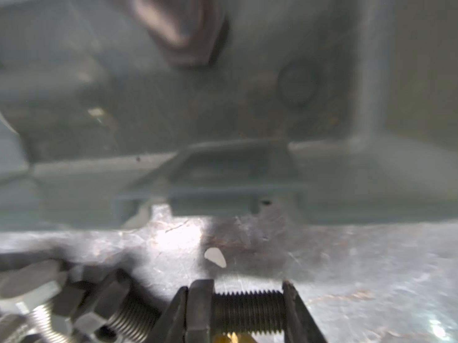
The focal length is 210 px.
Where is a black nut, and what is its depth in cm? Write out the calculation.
Position in the image: (104, 302)
Edge pixels: (91, 292), (115, 313)
Apparent span = sqrt((115 - 91)**2 + (313 - 292)**2) = 32 px
Actual span ~ 1.6 cm
Depth = focal length * actual span / apparent span = 210 * 1.6 / 32 = 10.5 cm
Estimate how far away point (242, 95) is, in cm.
8.0
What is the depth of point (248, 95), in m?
0.079
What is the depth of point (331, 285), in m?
0.104
